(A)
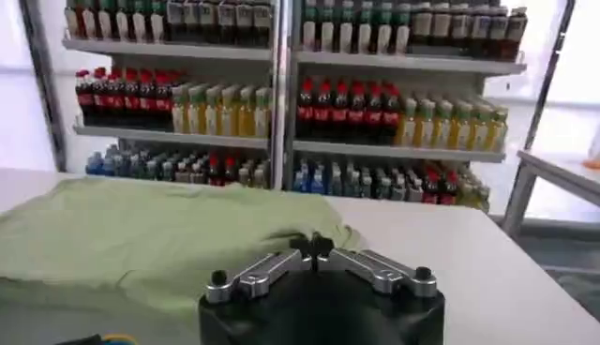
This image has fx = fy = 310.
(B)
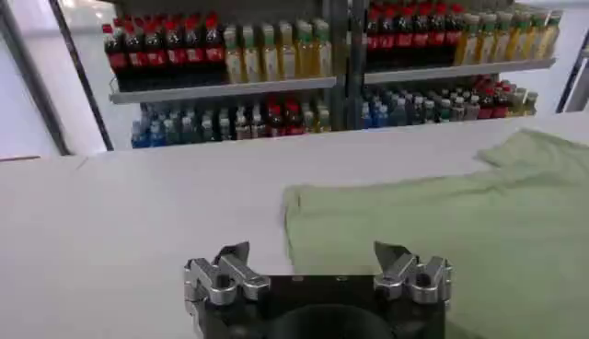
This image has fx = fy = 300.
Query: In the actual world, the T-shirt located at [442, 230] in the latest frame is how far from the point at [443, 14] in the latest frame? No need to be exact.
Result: about 1.2 meters
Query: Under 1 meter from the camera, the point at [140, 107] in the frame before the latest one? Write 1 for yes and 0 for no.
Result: 0
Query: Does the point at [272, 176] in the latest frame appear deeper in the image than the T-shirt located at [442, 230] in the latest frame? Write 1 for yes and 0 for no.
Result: 1
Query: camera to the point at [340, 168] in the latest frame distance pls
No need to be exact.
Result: about 0.5 meters
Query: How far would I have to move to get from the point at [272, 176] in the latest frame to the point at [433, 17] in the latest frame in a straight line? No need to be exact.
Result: about 1.1 meters
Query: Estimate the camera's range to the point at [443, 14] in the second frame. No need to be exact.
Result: about 1.2 meters
